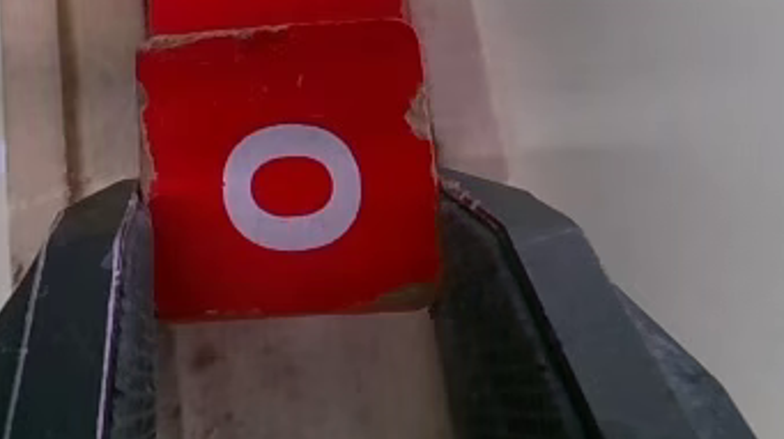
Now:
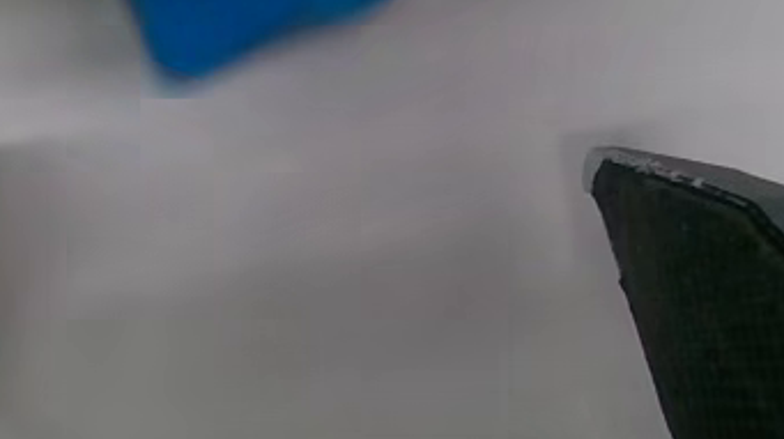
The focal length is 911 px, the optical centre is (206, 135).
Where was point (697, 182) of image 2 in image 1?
on the gripper
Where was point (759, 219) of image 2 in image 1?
on the gripper
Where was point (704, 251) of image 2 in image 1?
on the gripper
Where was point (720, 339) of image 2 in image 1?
on the gripper
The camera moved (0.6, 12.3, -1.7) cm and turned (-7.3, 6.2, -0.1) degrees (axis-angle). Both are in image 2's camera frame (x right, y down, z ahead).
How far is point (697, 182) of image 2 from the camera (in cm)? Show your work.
In image 1: it moves with the camera, so can't triangulate
Depth by eye: about 8.0 cm
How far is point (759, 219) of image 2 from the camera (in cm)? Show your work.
In image 1: it moves with the camera, so can't triangulate
Depth by eye: about 7.1 cm
